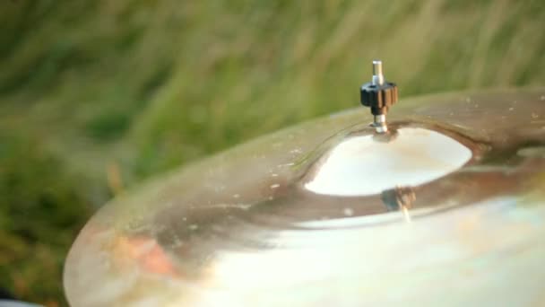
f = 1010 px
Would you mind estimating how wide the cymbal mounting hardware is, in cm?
2.4 cm
